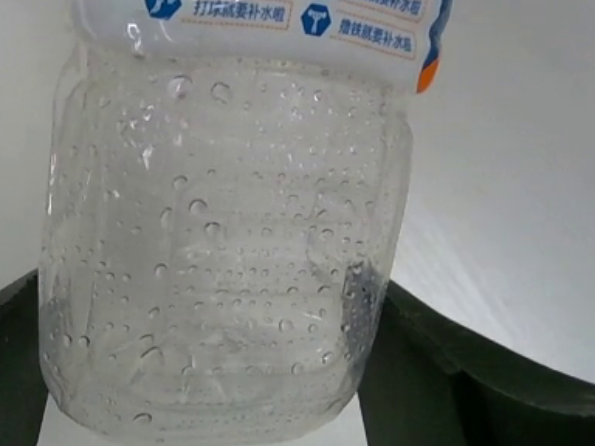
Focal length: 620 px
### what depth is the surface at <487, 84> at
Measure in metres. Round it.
0.35 metres

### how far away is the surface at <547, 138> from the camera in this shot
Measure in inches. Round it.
14 inches

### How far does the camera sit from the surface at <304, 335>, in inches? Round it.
4 inches

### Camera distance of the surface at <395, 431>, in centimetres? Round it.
11 centimetres

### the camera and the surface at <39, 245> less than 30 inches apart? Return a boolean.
true

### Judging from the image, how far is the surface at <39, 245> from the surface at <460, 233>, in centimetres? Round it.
23 centimetres

